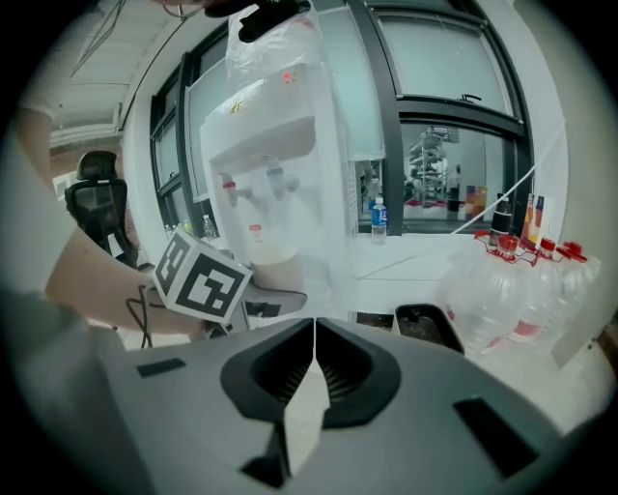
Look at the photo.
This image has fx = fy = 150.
(1) What depth does the camera see the dark bin at (423, 325) at (centimetres)? Answer in JSON.
Solution: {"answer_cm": 44.6}
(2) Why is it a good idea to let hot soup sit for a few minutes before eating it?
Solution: It gives the soup time to cool so that it doesn't burn your mouth.
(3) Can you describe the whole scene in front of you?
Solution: I see a white water dispenser standing by dark-framed windows, with large clear plastic bottles with red caps grouped on the right. On the left there is a person's arm, a white cube with black square markers and a black office chair. My gripper is at the bottom of the view, and a small bottle with a blue label stands near the window.
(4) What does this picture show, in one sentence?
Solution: It shows a wide-angle view from my gripper of a white water dispenser beside windows, with big clear bottles to one side and a person's arm to the other.
